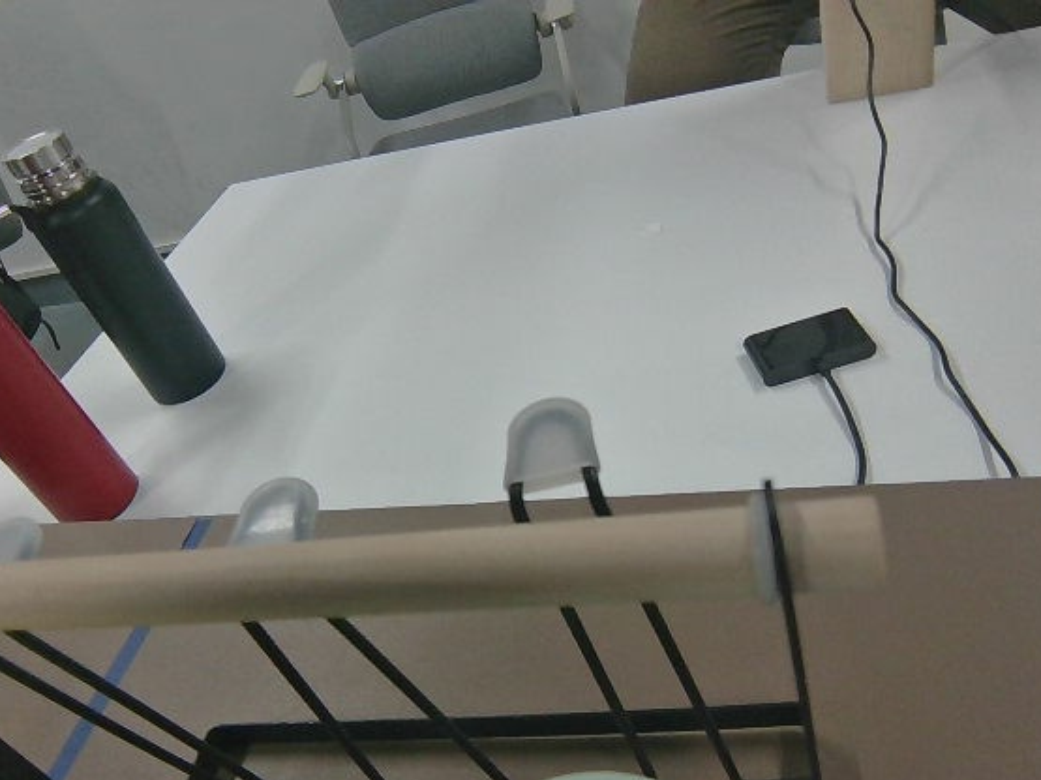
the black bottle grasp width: 6.9 cm.
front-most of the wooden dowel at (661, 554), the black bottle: The wooden dowel.
